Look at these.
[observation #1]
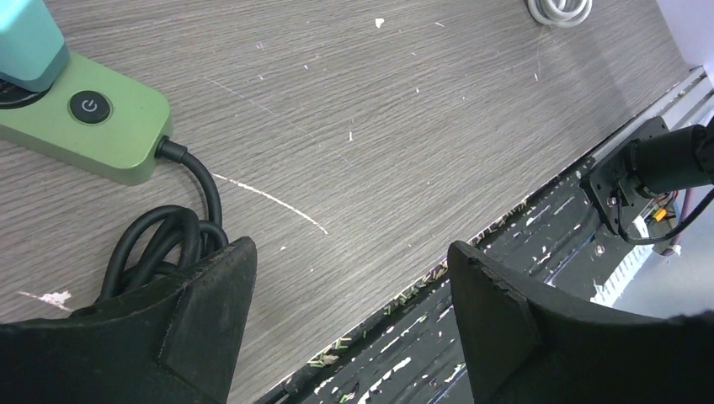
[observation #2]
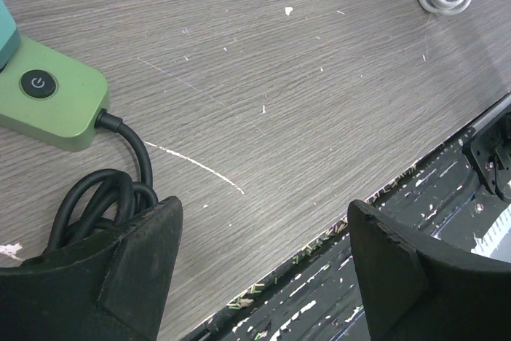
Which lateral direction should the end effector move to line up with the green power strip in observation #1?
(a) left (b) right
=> a
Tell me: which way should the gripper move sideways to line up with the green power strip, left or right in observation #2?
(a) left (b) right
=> a
